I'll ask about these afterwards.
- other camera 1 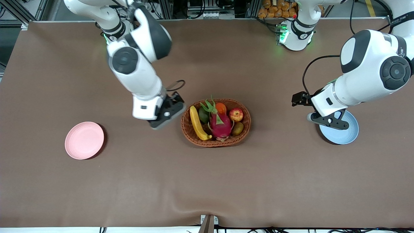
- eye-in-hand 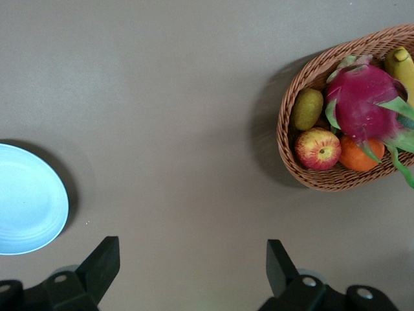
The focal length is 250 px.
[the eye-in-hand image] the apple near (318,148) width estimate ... 3.0 inches
